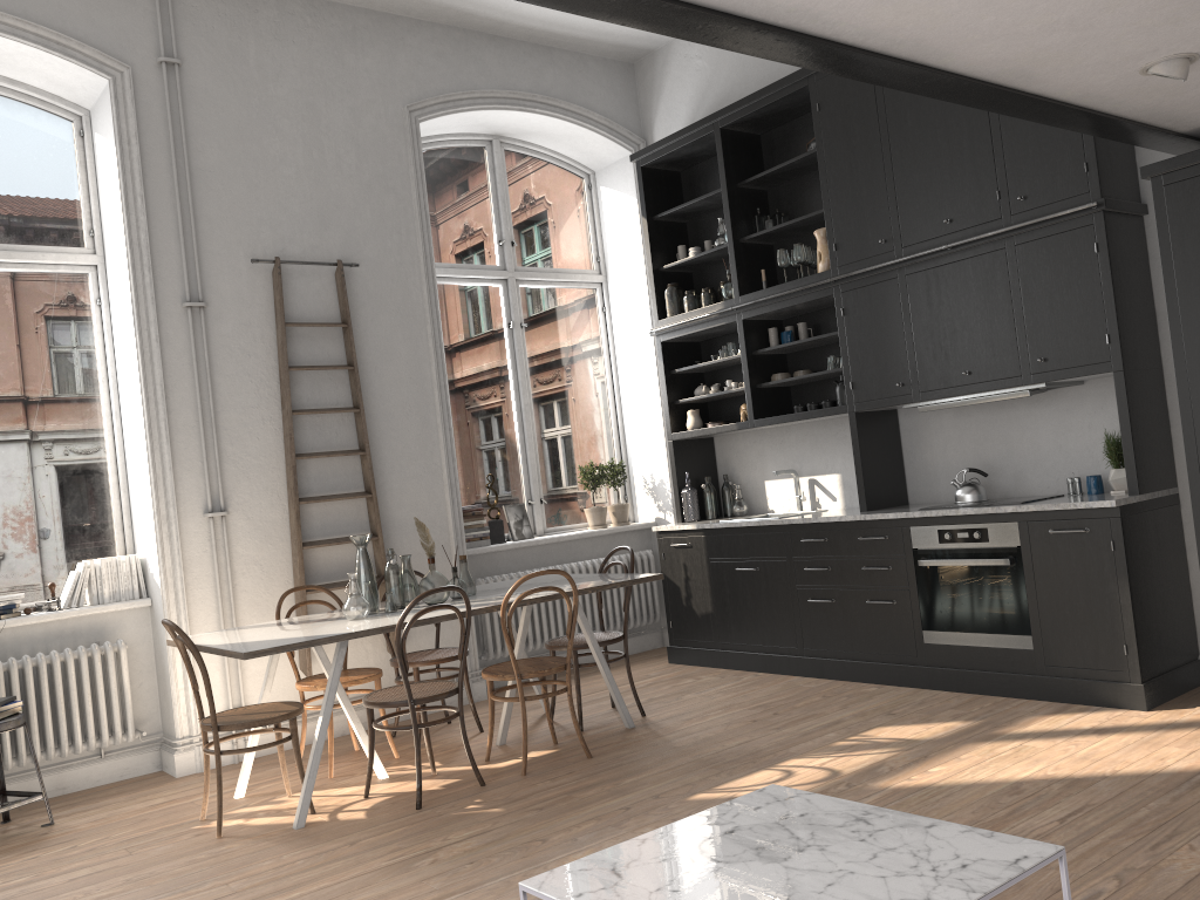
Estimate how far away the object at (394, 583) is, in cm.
514.4
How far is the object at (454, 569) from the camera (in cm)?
534.4
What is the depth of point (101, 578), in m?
5.64
